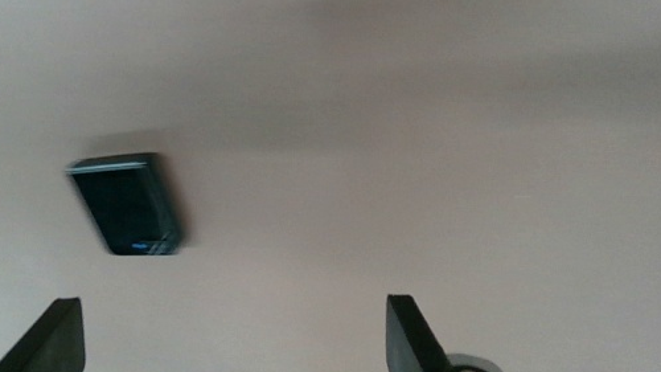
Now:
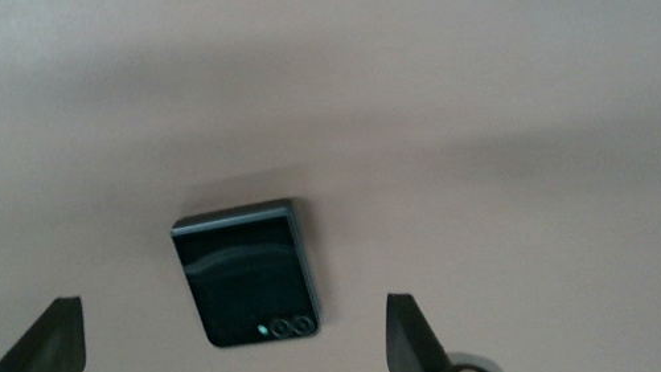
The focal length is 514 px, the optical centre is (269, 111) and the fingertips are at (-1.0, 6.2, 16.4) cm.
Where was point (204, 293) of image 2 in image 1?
[97, 217]
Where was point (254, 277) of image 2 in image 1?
[126, 209]
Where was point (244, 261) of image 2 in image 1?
[118, 198]
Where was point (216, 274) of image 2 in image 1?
[102, 204]
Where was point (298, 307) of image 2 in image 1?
[156, 234]
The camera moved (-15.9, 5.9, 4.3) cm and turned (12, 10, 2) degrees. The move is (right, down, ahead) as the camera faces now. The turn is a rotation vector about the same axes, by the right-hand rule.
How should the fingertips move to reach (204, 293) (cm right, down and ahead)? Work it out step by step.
Same point in image 1: (97, 217)
Lens distortion: small
With the camera's turn undone = (97, 217) rotated by (-12, -10, -2) degrees = (-21, 360)
Shift in x = -21 - 204 = -225 px
Pixels from centre = -21 - 269 = -290 px
Depth = (focal length × move right - pixels from centre × move ahead) / shift = (514 × (-15.9) - (-290) × 4.3) / (-225) = (-8172.6 - (-1247)) / (-225) = -6925.6 / (-225) = 30.8 cm
Right of the camera = (x - centre x) × depth / focal length = (204 - 269) × 30.8 / 514 = -3.9 cm
Down from the camera = (y - centre y) × depth / focal length = (293 - 111) × 30.8 / 514 = 10.9 cm
Offset = (right, down, depth) - fingertips = (-3.9, 10.9, 30.8) - (-1.0, 6.2, 16.4) = (-2.9, 4.7, 14.4) cm
If I closed now, would that point be between the fingertips? no
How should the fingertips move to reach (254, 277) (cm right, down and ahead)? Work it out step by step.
Same point in image 1: (126, 209)
Lens distortion: small
With the camera's turn undone = (126, 209) rotated by (-12, -10, -2) degrees = (15, 346)
Shift in x = 15 - 254 = -239 px
Pixels from centre = 15 - 269 = -254 px
Depth = (focal length × move right - pixels from centre × move ahead) / shift = (514 × (-15.9) - (-254) × 4.3) / (-239) = (-8172.6 - (-1092.2)) / (-239) = -7080.4 / (-239) = 29.6 cm
Right of the camera = (x - centre x) × depth / focal length = (254 - 269) × 29.6 / 514 = -0.9 cm
Down from the camera = (y - centre y) × depth / focal length = (277 - 111) × 29.6 / 514 = 9.6 cm
Offset = (right, down, depth) - fingertips = (-0.9, 9.6, 29.6) - (-1.0, 6.2, 16.4) = (0.1, 3.4, 13.2) cm
If I closed now, would that point be between the fingertips? no
